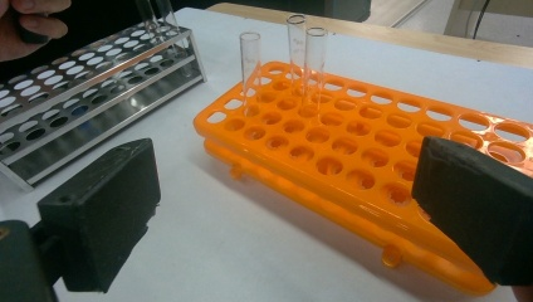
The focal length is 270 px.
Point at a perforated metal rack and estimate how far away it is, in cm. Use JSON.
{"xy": [77, 118], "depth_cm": 28.4}
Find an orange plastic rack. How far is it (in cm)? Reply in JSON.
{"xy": [336, 159], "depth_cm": 18.9}
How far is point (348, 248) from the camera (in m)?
0.193
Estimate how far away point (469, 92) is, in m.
0.294
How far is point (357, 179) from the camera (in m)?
0.180
